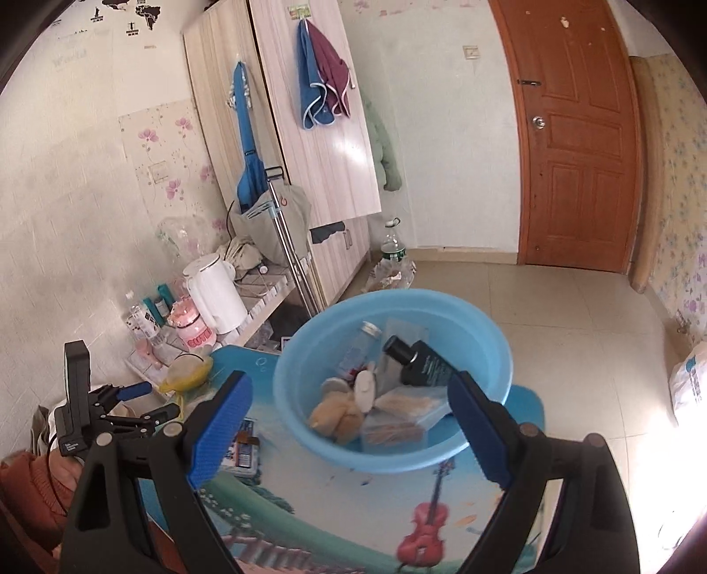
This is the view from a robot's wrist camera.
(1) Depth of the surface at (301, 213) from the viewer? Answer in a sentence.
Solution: Its depth is about 101.1 cm.
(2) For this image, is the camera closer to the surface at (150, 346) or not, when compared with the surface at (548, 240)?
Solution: Yes
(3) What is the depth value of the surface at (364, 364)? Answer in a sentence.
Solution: I'd say 34.6 cm.
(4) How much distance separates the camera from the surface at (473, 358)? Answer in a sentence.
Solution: Its depth is about 29.9 cm.
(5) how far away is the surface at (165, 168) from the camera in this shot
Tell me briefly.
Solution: Roughly 83.9 cm.
